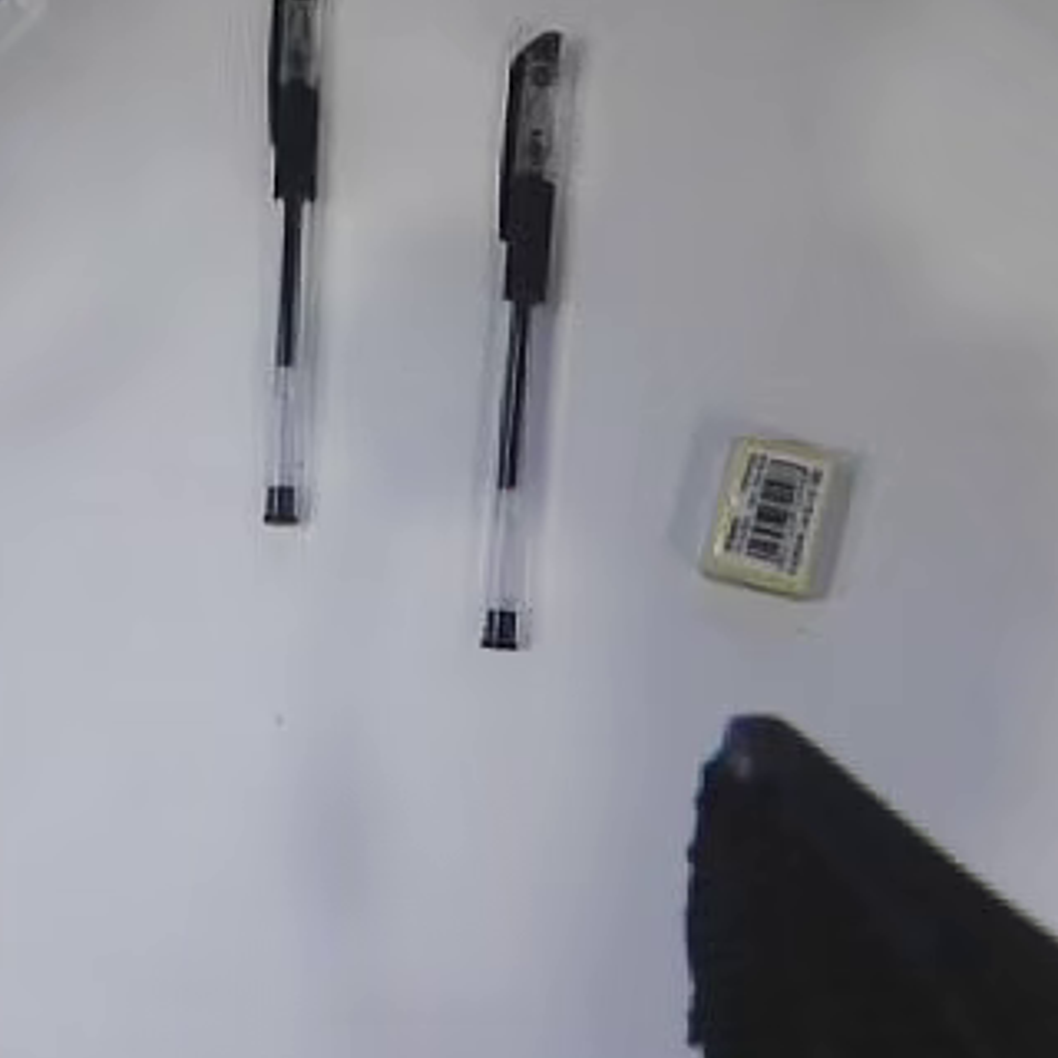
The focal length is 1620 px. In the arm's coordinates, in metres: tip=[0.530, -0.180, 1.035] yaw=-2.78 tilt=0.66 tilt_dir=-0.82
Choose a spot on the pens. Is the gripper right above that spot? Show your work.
Pens: at (292, 233)
Going straight down, the gripper lands at: (613, 737)
Error right in the picture ≈ -0.074 m
Error up in the picture ≈ 0.124 m
Picture right, in the arm's axes = (cos(yaw), sin(yaw)) = (cos(-2.78), sin(-2.78)) = (-0.935, -0.354)
Picture up, in the arm's axes = (-sin(yaw), cos(yaw)) = (0.354, -0.935)
Move = error right × picture right + error up × picture up = -0.074 × (-0.935, -0.354) + 0.124 × (0.354, -0.935) = (0.113, -0.090) m
New position = tip + move = (0.530, -0.180) + (0.113, -0.090) = (0.643, -0.270) m
Distance to move = √(0.113² + (-0.090)²) = 0.144 m
Lined up (within 0.02 m)? 0.144 ≥ 0.02, so no
